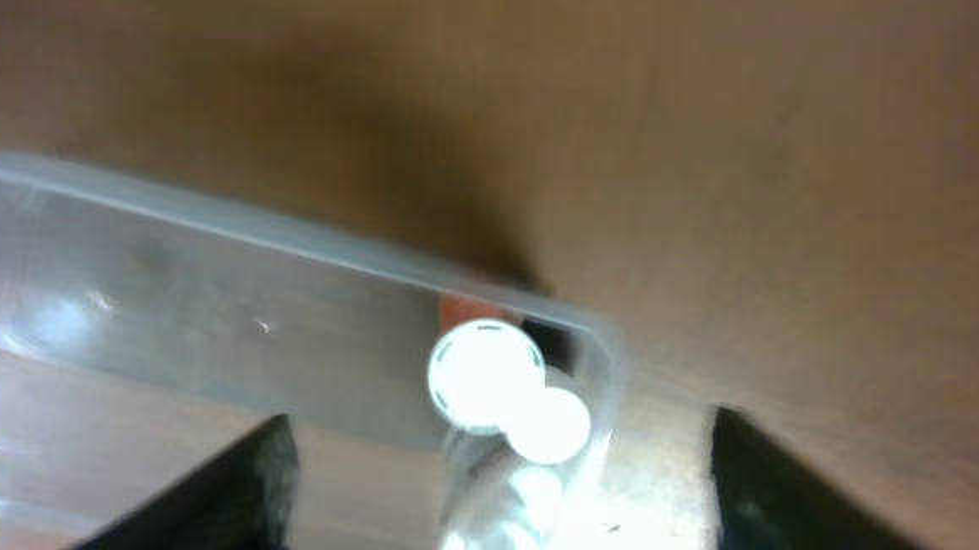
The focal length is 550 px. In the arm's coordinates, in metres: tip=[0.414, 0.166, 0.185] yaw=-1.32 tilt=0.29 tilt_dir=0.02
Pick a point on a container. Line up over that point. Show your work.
Container: at (170, 313)
Spot straight below the gripper: (458, 254)
Gap right in the image ~ -0.152 m
Gap up in the image ~ -0.031 m
Image right, in the arm's axes = (cos(yaw), sin(yaw)) = (cos(-1.32), sin(-1.32)) = (0.248, -0.969)
Image up, in the arm's axes = (-sin(yaw), cos(yaw)) = (0.969, 0.248)
Move = gap right * image right + gap up * image up = -0.152 * (0.248, -0.969) + (-0.031) * (0.969, 0.248) = (-0.068, 0.140) m
New position = tip + move = (0.414, 0.166) + (-0.068, 0.140) = (0.346, 0.306) m
Distance to move = sqrt((-0.068)**2 + 0.140**2) = 0.156 m
Lined up to begin with (within 0.02 m)? 0.156 >= 0.02, so no
